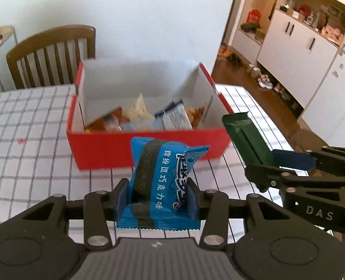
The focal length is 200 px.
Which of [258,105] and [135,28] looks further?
[135,28]

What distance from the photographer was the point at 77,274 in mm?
41

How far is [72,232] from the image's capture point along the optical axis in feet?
0.83

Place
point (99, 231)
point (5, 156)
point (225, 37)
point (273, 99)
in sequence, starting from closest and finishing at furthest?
point (99, 231) → point (5, 156) → point (273, 99) → point (225, 37)

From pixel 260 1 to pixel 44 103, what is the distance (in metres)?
3.15

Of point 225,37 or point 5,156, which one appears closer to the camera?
point 5,156

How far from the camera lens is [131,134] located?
10.65 inches

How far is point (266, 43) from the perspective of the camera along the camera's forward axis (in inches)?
82.75

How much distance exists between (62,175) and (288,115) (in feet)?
7.61

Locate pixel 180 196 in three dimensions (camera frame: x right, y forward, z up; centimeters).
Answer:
(0.6, 12.7, -3.7)

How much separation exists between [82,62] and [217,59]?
250.6 cm

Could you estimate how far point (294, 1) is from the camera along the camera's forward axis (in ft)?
5.51

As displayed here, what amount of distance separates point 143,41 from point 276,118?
5.185 feet

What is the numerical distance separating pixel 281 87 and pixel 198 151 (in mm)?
2531

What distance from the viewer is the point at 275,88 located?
2237 millimetres

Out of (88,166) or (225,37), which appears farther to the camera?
(225,37)

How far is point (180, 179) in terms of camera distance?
0.428 ft

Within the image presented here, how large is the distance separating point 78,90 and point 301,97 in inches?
87.53

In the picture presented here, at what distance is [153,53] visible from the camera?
1145 millimetres

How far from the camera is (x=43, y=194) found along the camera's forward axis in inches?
11.03

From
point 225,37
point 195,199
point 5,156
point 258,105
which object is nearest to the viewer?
point 195,199

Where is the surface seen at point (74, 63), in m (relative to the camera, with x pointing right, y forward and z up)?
(-0.507, 0.879, 0.398)

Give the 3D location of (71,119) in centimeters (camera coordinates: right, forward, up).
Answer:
(-15.1, 26.9, 3.0)
